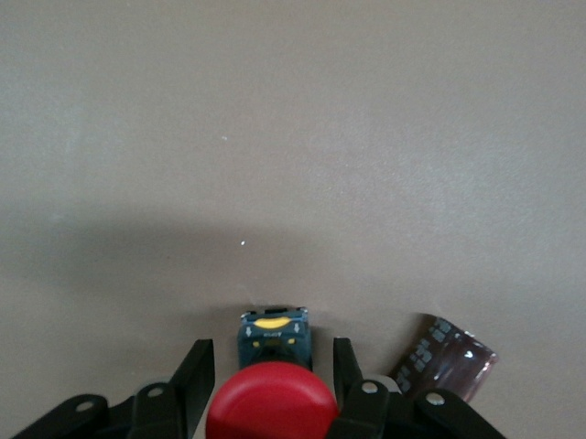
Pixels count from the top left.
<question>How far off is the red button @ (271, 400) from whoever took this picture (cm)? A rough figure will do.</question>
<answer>10cm</answer>
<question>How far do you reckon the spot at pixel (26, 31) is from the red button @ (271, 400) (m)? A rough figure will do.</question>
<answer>0.19m</answer>
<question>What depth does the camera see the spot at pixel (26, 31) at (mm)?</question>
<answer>162mm</answer>
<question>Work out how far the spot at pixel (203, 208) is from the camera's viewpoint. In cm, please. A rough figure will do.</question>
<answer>17cm</answer>
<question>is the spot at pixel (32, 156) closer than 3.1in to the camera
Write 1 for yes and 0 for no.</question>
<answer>0</answer>
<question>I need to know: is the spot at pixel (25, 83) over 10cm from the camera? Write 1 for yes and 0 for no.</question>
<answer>1</answer>
